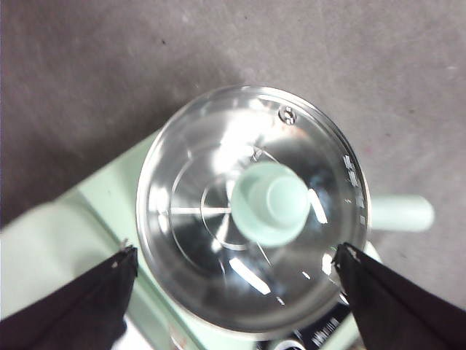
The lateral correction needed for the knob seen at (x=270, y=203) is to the right.
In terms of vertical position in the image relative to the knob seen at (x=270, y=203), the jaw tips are further down.
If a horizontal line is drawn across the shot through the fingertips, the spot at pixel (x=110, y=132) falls above it.
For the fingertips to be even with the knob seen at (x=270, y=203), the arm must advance 0.051 metres.
